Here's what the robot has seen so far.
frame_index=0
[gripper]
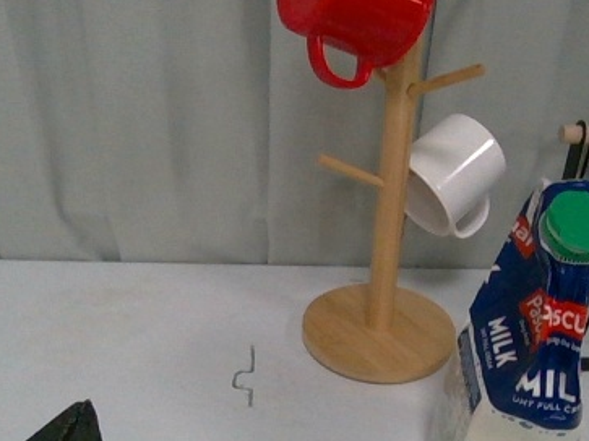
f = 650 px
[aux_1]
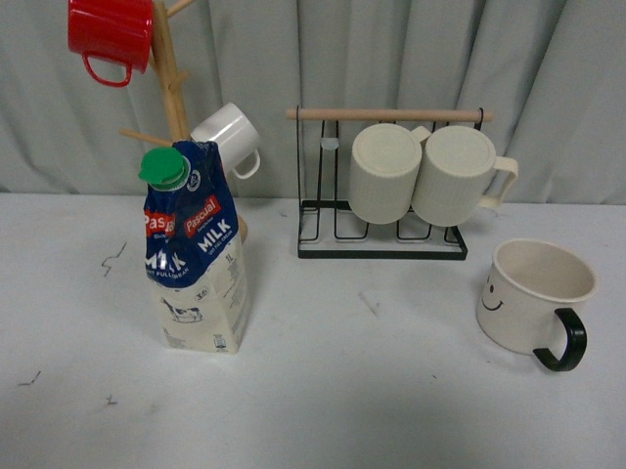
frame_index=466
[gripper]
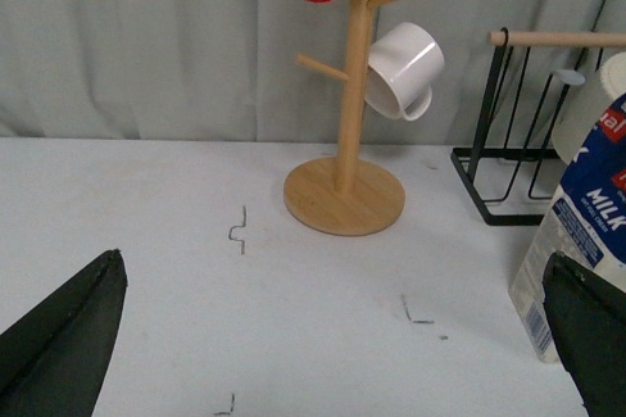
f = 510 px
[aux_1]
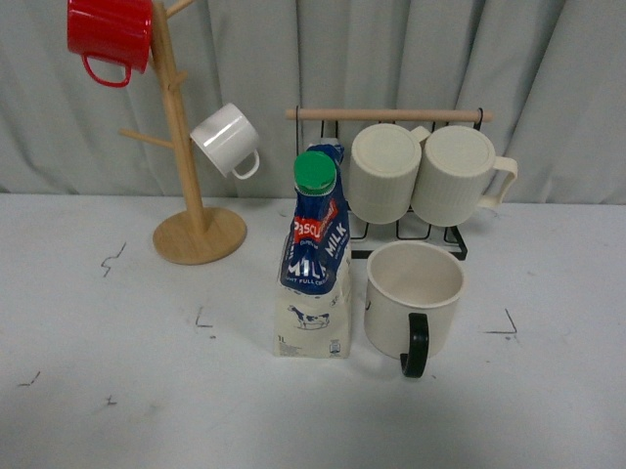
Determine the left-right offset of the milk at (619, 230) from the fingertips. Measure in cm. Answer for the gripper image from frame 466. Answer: 20.4 centimeters right.
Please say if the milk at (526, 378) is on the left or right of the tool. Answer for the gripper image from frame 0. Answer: Right.
